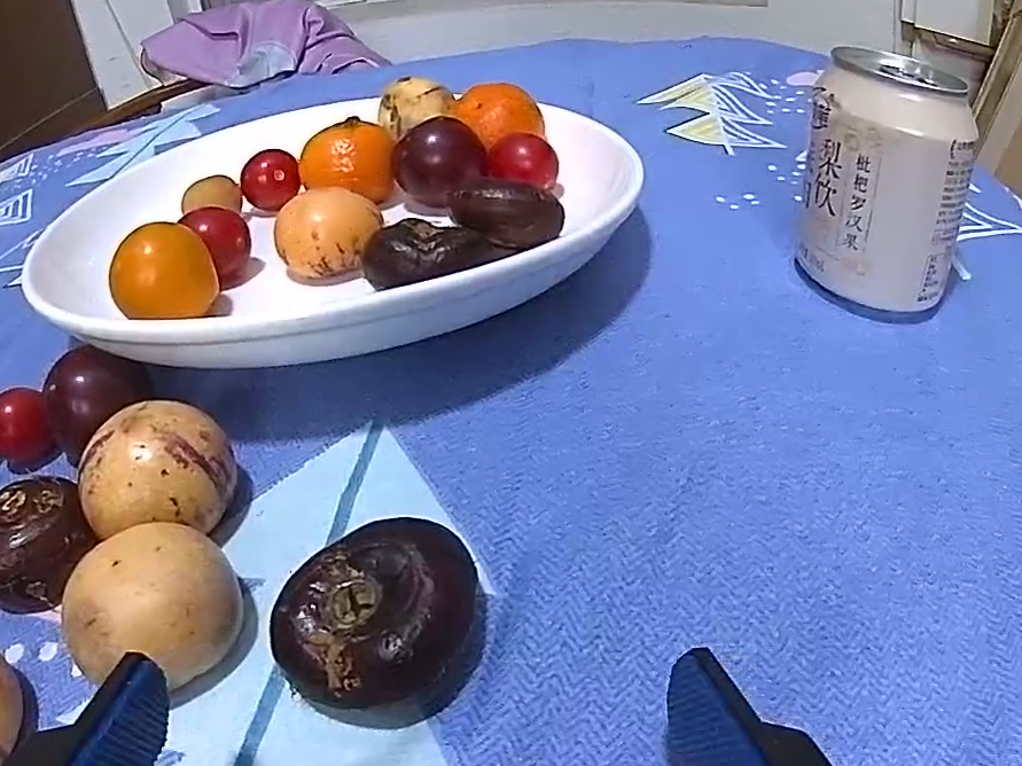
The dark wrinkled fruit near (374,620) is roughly 4.6 cm across.
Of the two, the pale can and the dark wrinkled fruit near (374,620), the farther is the pale can.
